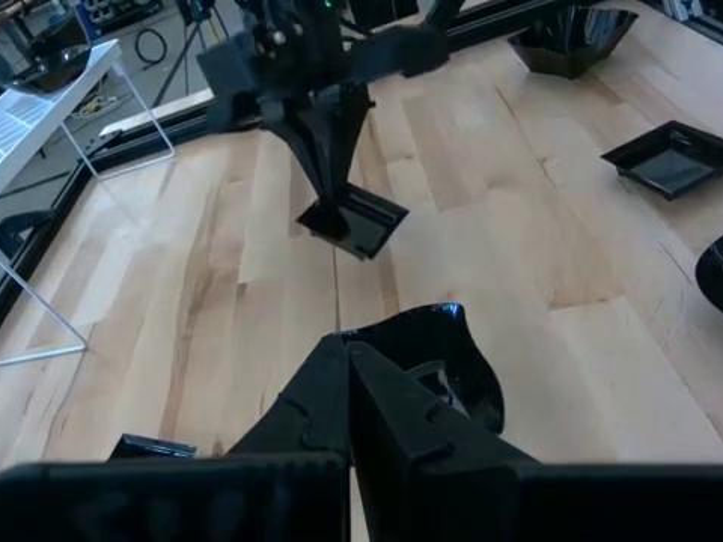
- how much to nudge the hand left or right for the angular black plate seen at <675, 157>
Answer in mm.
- Right 257 mm.
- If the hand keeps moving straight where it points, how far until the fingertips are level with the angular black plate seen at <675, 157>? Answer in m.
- 0.264 m.
